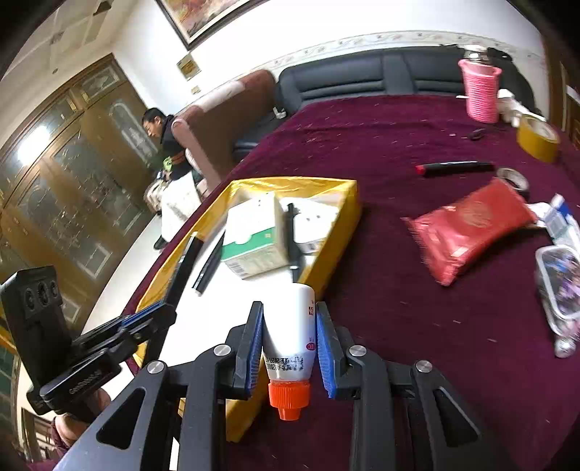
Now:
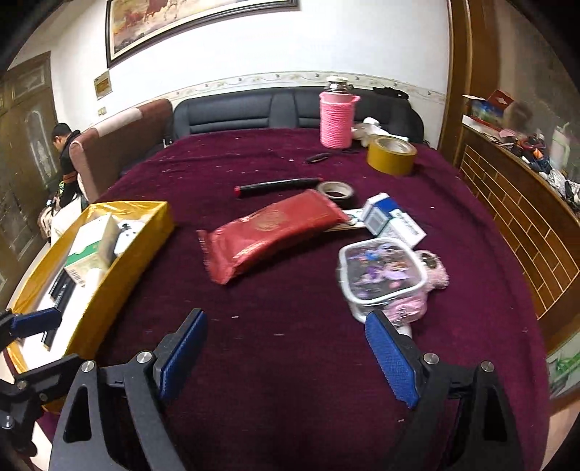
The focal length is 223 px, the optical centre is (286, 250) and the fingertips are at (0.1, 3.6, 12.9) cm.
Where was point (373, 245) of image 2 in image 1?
[559, 253]
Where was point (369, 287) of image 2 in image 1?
[566, 301]
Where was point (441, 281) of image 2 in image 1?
out of view
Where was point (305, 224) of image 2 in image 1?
[509, 223]
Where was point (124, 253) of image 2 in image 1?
[323, 245]
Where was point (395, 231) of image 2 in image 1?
[570, 239]
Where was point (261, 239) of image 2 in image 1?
[477, 236]
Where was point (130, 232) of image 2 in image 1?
[311, 215]
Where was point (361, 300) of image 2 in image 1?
[563, 316]
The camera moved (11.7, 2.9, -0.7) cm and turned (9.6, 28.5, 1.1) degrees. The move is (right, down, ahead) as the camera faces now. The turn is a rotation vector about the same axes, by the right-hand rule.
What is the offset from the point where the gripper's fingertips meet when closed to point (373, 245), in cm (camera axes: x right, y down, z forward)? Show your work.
In image 1: (559, 253)
Lens distortion: too large to triangulate
Depth ≈ 21.3 cm
Right of the camera ≈ 8.8 cm
Down from the camera ≈ -0.4 cm
From the fingertips = (right, down, depth) − fingertips = (8.8, -0.4, 21.3) − (0.1, 3.6, 12.9) = (8.7, -4.0, 8.4) cm
Between the fingers? no
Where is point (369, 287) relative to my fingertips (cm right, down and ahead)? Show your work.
In image 1: (566, 301)
Lens distortion: too large to triangulate
Depth ≈ 16.4 cm
Right of the camera ≈ 6.4 cm
Down from the camera ≈ 2.9 cm
From the fingertips = (right, down, depth) − fingertips = (6.4, 2.9, 16.4) − (0.1, 3.6, 12.9) = (6.3, -0.7, 3.5) cm
Between the fingers? no
